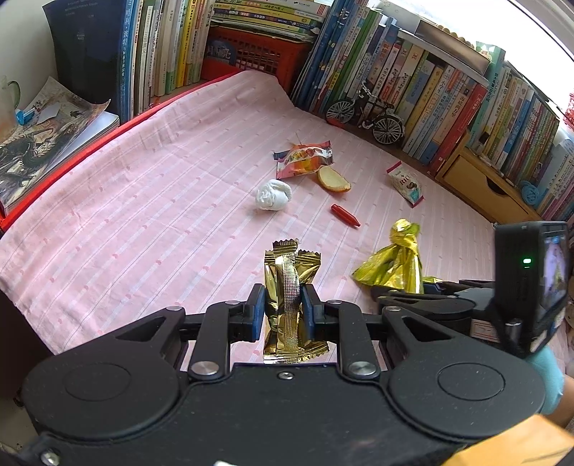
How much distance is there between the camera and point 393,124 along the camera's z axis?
0.497 metres

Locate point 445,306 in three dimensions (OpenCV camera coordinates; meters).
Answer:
(0.114, 0.057, 0.161)

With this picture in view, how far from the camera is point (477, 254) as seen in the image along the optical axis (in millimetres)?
389

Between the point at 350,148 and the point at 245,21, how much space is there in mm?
339

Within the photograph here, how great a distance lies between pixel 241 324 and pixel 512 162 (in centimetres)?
66.0

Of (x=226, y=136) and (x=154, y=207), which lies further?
(x=226, y=136)

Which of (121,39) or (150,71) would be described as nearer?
(121,39)

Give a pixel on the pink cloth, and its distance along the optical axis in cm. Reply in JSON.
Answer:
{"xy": [143, 186], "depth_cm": 30.1}

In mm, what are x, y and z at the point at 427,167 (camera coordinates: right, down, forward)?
(313, -130, 525)

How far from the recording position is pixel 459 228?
0.417 m

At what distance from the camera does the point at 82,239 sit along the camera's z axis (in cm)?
23.7

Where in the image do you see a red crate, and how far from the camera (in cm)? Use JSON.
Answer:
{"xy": [258, 50], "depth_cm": 46.2}

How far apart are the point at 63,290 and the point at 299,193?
1.025 ft

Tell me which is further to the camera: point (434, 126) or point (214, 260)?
point (434, 126)

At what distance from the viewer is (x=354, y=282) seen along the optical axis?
294 millimetres

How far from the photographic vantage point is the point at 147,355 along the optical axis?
5.9cm

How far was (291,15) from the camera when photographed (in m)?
0.393

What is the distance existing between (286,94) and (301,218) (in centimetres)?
30.5

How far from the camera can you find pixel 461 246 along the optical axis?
389 mm
